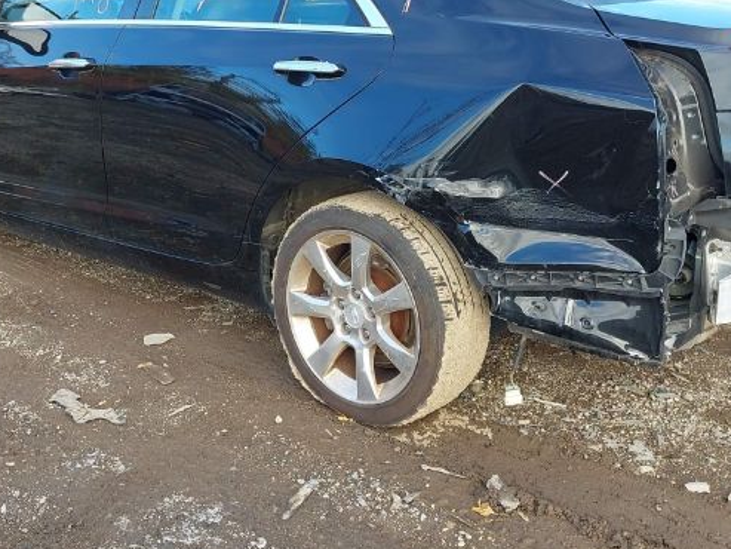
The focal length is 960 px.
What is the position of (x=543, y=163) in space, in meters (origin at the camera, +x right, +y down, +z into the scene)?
(0.49, -0.30, 2.61)

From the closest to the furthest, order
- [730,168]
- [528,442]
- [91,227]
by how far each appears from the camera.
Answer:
1. [730,168]
2. [528,442]
3. [91,227]

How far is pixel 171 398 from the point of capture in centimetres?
339

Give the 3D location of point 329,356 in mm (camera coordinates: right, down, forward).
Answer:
(-117, 269, 3181)

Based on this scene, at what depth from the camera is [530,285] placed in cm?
270

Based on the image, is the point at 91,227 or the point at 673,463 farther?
the point at 91,227

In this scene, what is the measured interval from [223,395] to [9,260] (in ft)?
6.40

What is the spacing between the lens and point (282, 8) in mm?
3172

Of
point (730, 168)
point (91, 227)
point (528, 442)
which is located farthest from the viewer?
point (91, 227)

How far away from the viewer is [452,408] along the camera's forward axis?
329 cm

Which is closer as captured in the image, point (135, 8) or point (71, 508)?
point (71, 508)

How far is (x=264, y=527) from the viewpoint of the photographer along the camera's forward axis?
8.77ft

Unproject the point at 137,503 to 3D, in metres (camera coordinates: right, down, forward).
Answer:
(-0.65, 0.65, 2.79)

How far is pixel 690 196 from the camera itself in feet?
8.39

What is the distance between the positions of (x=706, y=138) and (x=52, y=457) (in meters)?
2.16

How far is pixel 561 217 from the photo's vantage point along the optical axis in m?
2.63

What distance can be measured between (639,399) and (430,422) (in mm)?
745

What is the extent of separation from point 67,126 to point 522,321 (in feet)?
6.90

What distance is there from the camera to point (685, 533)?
2627 millimetres

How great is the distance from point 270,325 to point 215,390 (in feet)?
2.08

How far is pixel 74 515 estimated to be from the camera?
8.96ft

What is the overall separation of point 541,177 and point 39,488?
1.71m
